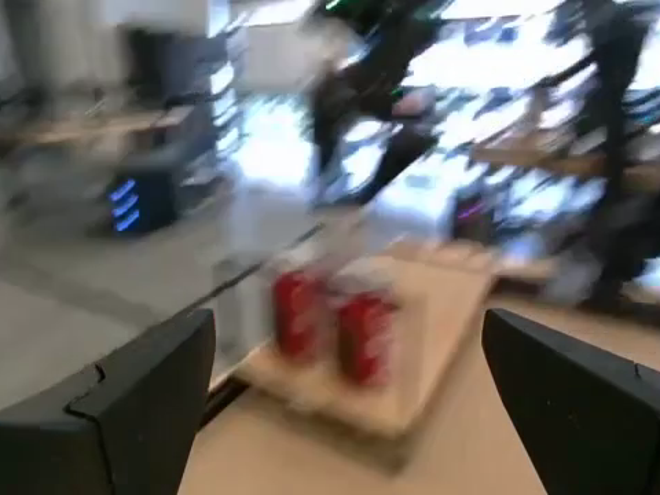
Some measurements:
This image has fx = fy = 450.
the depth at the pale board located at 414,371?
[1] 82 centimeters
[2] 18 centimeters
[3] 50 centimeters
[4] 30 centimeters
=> 3
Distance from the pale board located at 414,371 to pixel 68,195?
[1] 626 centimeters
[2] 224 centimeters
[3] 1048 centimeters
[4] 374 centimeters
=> 4
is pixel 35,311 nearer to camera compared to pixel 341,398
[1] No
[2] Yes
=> 1
